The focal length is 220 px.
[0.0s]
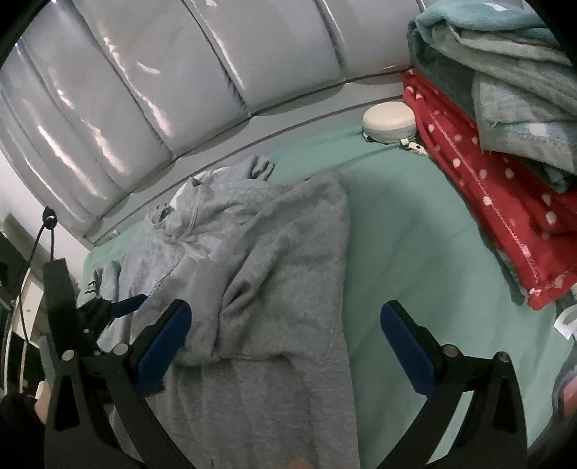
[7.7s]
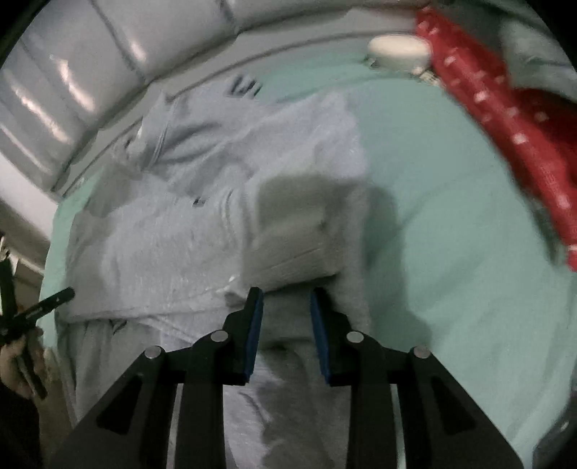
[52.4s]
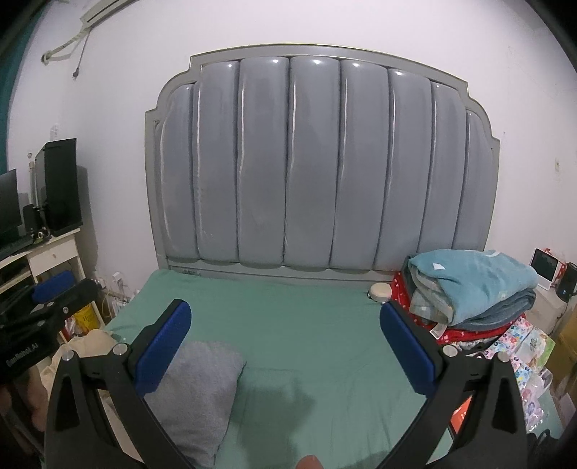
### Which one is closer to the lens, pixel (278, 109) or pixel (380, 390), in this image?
pixel (380, 390)

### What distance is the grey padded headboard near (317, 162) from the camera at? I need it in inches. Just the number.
26

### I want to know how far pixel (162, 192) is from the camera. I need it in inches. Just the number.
29

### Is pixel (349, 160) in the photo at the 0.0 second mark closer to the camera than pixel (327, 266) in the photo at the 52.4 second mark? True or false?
True.

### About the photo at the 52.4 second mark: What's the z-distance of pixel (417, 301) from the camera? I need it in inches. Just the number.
21

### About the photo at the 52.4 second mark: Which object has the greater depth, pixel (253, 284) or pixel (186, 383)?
pixel (253, 284)

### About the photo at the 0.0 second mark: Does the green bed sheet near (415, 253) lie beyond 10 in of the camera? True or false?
False.

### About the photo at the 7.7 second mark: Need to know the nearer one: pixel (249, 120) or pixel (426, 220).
pixel (426, 220)

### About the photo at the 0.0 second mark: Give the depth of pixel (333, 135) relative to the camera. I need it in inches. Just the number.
14

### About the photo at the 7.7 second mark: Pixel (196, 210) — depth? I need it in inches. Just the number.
6

